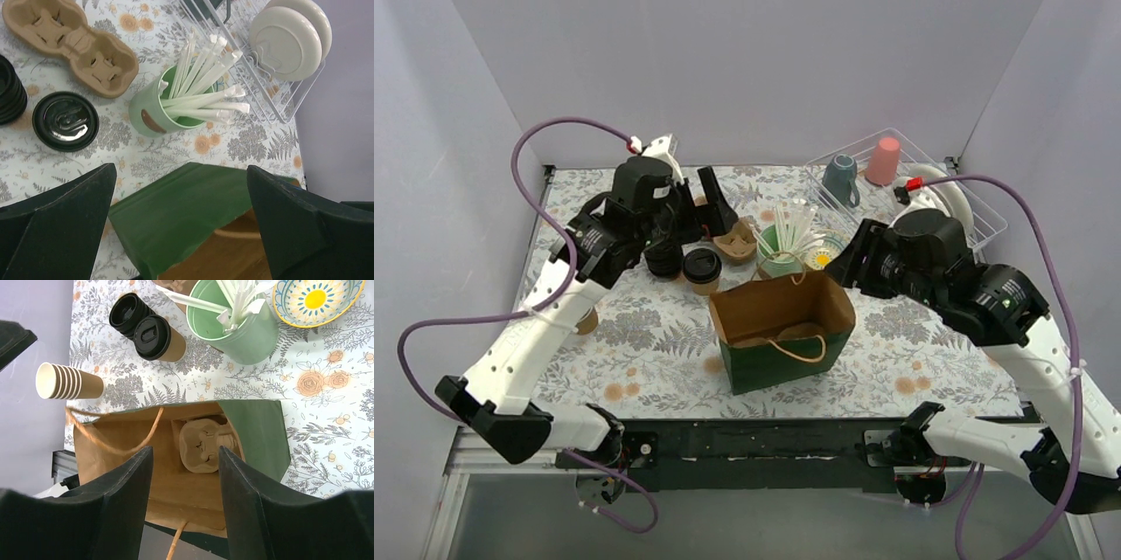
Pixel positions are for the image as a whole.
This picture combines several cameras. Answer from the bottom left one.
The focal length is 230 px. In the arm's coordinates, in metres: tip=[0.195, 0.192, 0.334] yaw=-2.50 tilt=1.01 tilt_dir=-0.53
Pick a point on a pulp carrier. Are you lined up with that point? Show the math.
Pulp carrier: pixel (204, 447)
Spot straight below the gripper: (280, 436)
Gap right in the picture ≈ -0.149 m
Gap up in the picture ≈ -0.024 m
Picture right, in the arm's axes = (cos(yaw), sin(yaw)) = (cos(-2.50), sin(-2.50)) = (-0.801, -0.598)
Picture up, in the arm's axes = (-sin(yaw), cos(yaw)) = (0.598, -0.801)
Move = gap right × picture right + gap up × picture up = -0.149 × (-0.801, -0.598) + (-0.024) × (0.598, -0.801) = (0.105, 0.108) m
New position = tip + move = (0.195, 0.192) + (0.105, 0.108) = (0.300, 0.300) m
Distance to move = √(0.105² + 0.108²) = 0.151 m
Lined up (within 0.02 m)? 0.151 ≥ 0.02, so no
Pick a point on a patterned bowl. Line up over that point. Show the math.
Patterned bowl: pixel (315, 298)
Spot straight below the gripper: (280, 436)
Gap right in the picture ≈ 0.060 m
Gap up in the picture ≈ 0.235 m
Picture right, in the arm's axes = (cos(yaw), sin(yaw)) = (cos(-2.50), sin(-2.50)) = (-0.801, -0.598)
Picture up, in the arm's axes = (-sin(yaw), cos(yaw)) = (0.598, -0.801)
Move = gap right × picture right + gap up × picture up = 0.060 × (-0.801, -0.598) + 0.235 × (0.598, -0.801) = (0.092, -0.224) m
New position = tip + move = (0.195, 0.192) + (0.092, -0.224) = (0.287, -0.032) m
Distance to move = √(0.092² + (-0.224)²) = 0.242 m
Lined up to begin with (within 0.02 m)? 0.242 ≥ 0.02, so no
